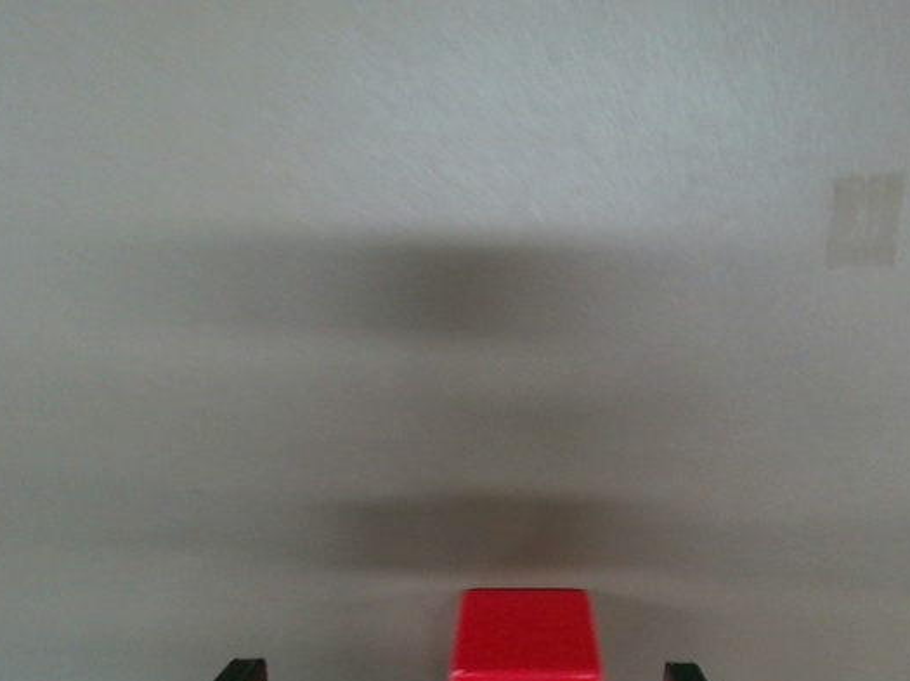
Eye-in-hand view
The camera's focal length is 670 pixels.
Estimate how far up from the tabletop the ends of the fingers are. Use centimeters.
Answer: About 8.8 cm.
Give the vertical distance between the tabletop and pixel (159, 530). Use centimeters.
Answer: About 0.0 cm.
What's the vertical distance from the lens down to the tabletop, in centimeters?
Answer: About 22.4 cm.
